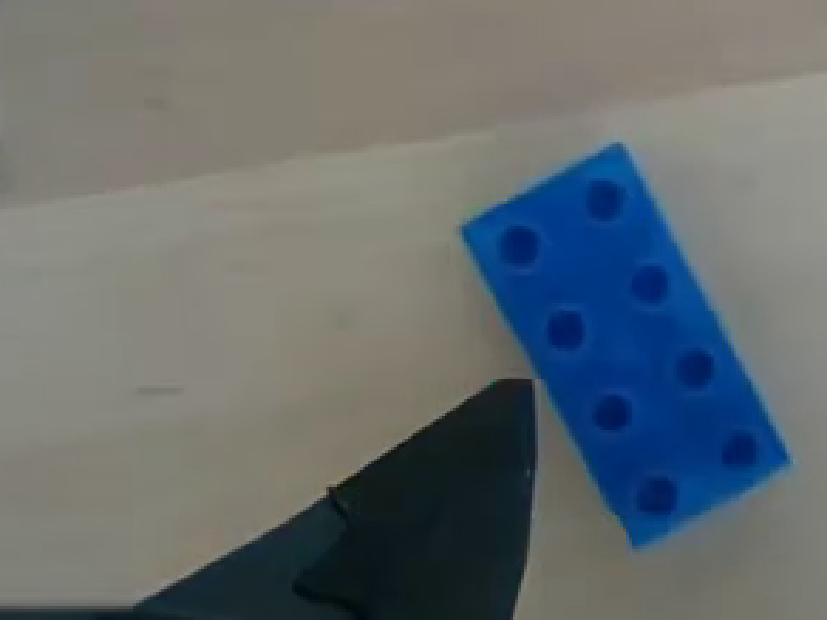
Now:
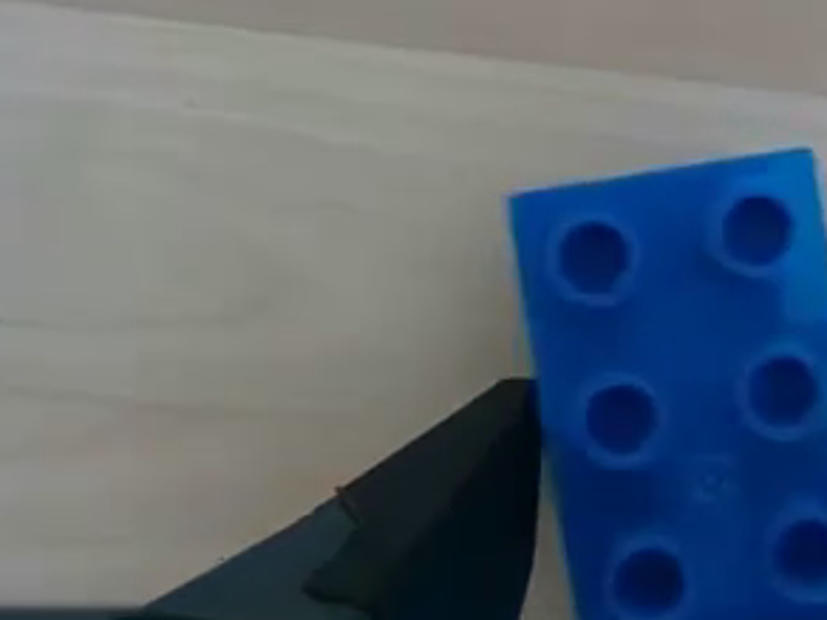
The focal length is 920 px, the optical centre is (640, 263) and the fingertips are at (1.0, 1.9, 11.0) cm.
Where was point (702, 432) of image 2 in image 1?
[613, 323]
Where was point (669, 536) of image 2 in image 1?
[613, 386]
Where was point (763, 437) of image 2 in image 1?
[648, 314]
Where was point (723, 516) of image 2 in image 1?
[639, 366]
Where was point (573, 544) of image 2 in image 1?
[562, 405]
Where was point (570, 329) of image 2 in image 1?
[519, 290]
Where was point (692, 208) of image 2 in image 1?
[565, 199]
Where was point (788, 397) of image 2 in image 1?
[655, 286]
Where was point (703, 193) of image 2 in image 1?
[569, 188]
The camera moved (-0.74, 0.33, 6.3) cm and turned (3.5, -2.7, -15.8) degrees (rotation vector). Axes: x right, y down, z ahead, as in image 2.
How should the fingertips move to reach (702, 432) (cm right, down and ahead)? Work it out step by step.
Match in image 1: (613, 323)
Lens distortion: small
Without the rotation = (613, 323) rotated by (-3.5, 2.7, 15.8) degrees = (633, 375)
Disparity in x = 633 - 702 = -69 px
Pixels from centre = 633 - 640 = -7 px
Depth = (focal length · move right - pixels from centre · move ahead) / disparity = (920 · (-0.74) - (-7) · 6.3) / (-69) = (-680.8 - (-44.1)) / (-69) = -636.7 / (-69) = 9.2 cm
Right of the camera = (x - centre x) · depth / focal length = (702 - 640) · 9.2 / 920 = 0.6 cm
Down from the camera = (y - centre y) · depth / focal length = (432 - 263) · 9.2 / 920 = 1.7 cm
From the fingertips = (right, down, depth) - fingertips = (0.6, 1.7, 9.2) - (1.0, 1.9, 11.0) = (-0.4, -0.2, -1.8) cm
If I closed now, would that point be between the fingertips? yes
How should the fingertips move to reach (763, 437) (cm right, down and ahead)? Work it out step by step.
Match in image 1: (648, 314)
Lens distortion: small
Without the rotation = (648, 314) rotated by (-3.5, 2.7, 15.8) degrees = (669, 376)
Disparity in x = 669 - 763 = -94 px
Pixels from centre = 669 - 640 = 29 px
Depth = (focal length · move right - pixels from centre · move ahead) / disparity = (920 · (-0.74) - 29 · 6.3) / (-94) = (-680.8 - 182.7) / (-94) = -863.5 / (-94) = 9.2 cm
Right of the camera = (x - centre x) · depth / focal length = (763 - 640) · 9.2 / 920 = 1.2 cm
Down from the camera = (y - centre y) · depth / focal length = (437 - 263) · 9.2 / 920 = 1.7 cm
From the fingertips = (right, down, depth) - fingertips = (1.2, 1.7, 9.2) - (1.0, 1.9, 11.0) = (0.2, -0.2, -1.8) cm
If I closed now, would that point be between the fingertips? yes
